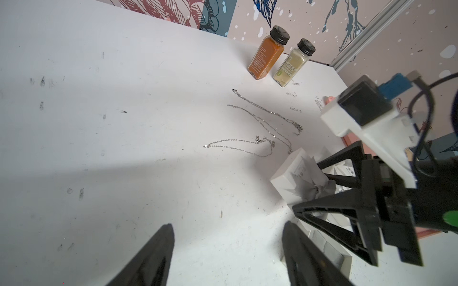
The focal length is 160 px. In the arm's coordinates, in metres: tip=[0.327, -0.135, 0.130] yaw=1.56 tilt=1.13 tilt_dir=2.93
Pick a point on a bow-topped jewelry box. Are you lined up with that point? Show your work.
Bow-topped jewelry box: pixel (289, 173)
Going straight down, the gripper lands at: (186, 246)
Offset right in the picture ≈ 0.103 m
Offset up in the picture ≈ 0.071 m
Picture right, in the arm's axes = (cos(yaw), sin(yaw)) = (cos(1.56), sin(1.56)) = (0.011, 1.000)
Picture up, in the arm's axes = (-sin(yaw), cos(yaw)) = (-1.000, 0.011)
Move = offset right · picture right + offset up · picture up = 0.103 · (0.011, 1.000) + 0.071 · (-1.000, 0.011) = (-0.070, 0.104) m
Target = tip + move = (0.327, -0.135) + (-0.070, 0.104) = (0.257, -0.031) m
Length of the move = √((-0.070)² + 0.104²) = 0.125 m
Lined up (within 0.02 m)? 0.125 ≥ 0.02, so no
